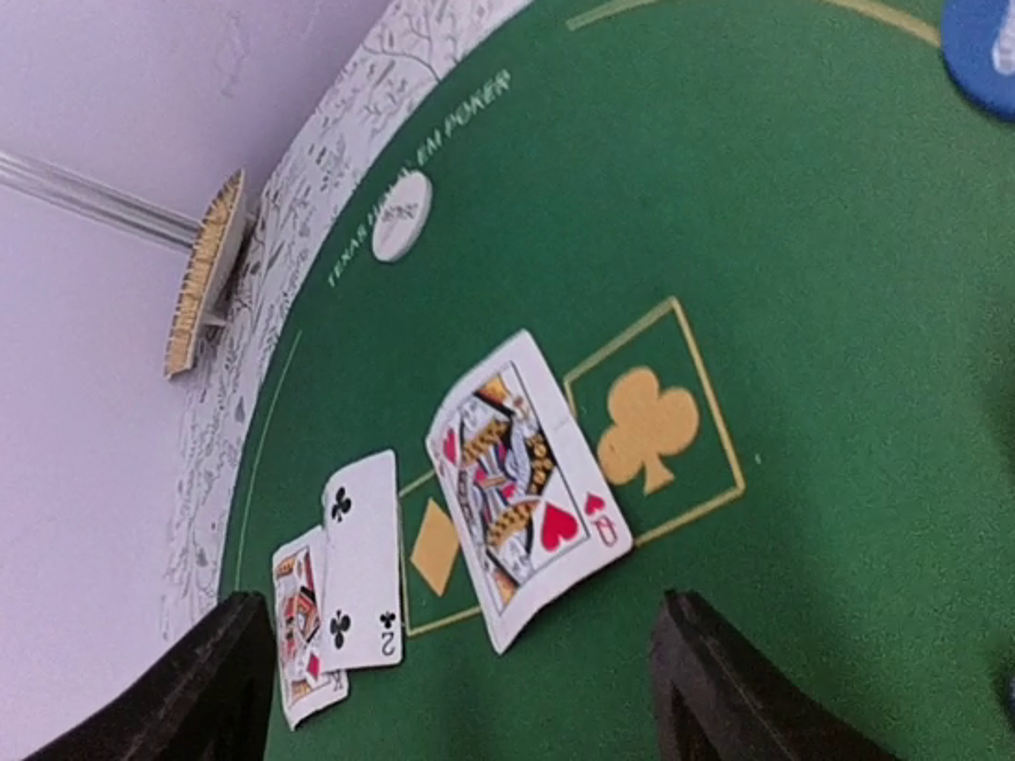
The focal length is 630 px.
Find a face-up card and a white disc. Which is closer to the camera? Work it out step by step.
Face-up card: pixel (310, 685), depth ≈ 22.8 cm
White disc: pixel (401, 218), depth ≈ 30.2 cm
Compare the depths: 22.8 < 30.2
Closer: face-up card
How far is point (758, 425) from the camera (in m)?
0.127
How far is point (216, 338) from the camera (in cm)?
58.8
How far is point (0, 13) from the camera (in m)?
0.476
